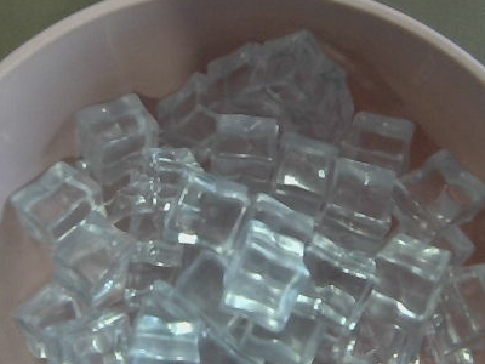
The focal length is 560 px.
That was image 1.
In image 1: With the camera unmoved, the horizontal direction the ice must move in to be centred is right.
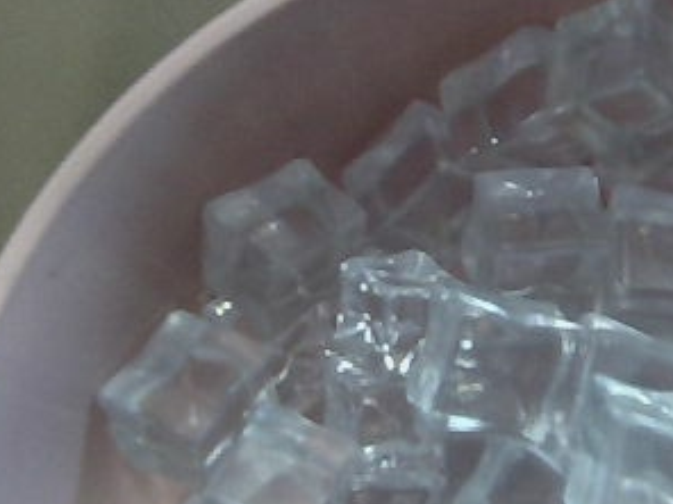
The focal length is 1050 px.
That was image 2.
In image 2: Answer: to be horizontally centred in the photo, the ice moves right.
